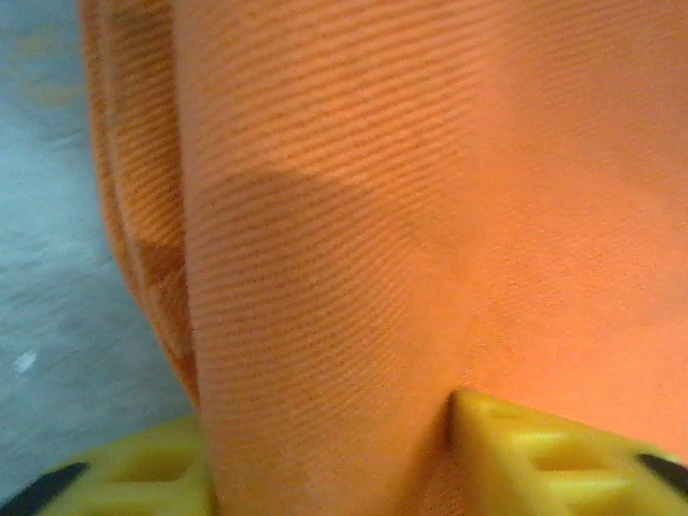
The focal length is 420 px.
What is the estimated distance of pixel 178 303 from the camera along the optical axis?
0.248 feet

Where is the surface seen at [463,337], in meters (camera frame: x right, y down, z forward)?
(0.023, 0.016, 0.086)

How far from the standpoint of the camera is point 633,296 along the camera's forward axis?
0.116 m

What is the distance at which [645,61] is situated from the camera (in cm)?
9.6

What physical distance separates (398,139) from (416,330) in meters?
0.031

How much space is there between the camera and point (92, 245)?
3.03 inches

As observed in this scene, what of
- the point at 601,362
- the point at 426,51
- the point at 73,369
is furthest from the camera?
the point at 601,362

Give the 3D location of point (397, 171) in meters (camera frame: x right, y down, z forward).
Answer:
(0.007, -0.013, 0.061)

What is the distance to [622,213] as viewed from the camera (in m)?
0.107

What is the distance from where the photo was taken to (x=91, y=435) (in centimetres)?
8.5

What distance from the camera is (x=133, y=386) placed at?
0.280ft

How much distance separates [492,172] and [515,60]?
20 mm

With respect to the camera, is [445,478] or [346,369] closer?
[346,369]

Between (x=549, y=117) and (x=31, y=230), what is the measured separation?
10.2 centimetres

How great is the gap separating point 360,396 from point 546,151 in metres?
0.066

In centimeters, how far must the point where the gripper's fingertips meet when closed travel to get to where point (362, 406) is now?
3.0

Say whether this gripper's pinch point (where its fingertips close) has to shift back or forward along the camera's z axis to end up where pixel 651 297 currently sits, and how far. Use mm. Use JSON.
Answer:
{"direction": "forward", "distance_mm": 26}

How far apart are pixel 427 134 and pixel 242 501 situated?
6.0 cm

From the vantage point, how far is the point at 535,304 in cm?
10.0

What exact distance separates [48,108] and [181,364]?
0.050 m

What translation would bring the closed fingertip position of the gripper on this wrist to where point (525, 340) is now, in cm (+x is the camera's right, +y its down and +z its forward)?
(4.0, -1.6, 0.6)

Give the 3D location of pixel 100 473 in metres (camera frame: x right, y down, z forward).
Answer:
(-0.037, 0.032, 0.061)

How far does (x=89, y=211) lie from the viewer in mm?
76

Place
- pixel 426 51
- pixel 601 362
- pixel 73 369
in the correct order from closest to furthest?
pixel 426 51 → pixel 73 369 → pixel 601 362

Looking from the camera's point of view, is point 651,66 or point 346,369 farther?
point 651,66

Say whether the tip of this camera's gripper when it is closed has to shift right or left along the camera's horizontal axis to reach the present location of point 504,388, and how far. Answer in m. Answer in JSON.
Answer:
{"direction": "right", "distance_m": 0.034}
